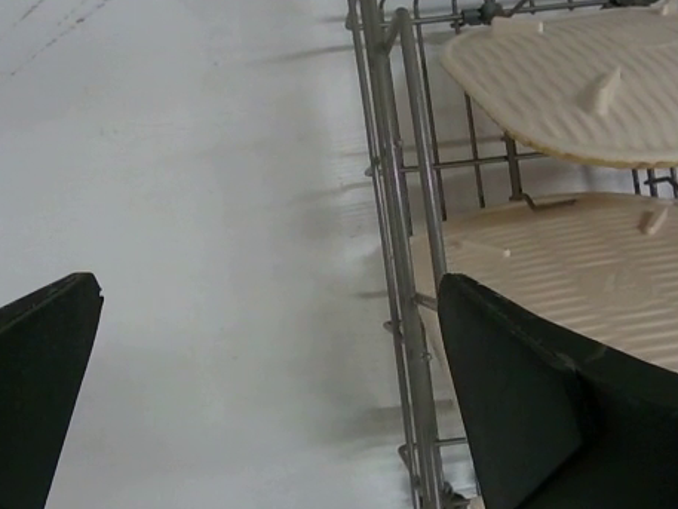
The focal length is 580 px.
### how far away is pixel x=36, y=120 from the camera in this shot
around 42.5 cm

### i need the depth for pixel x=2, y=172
around 42.3 cm

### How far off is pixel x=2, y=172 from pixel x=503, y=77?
around 36.5 cm

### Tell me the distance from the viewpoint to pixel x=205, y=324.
around 43.8 cm

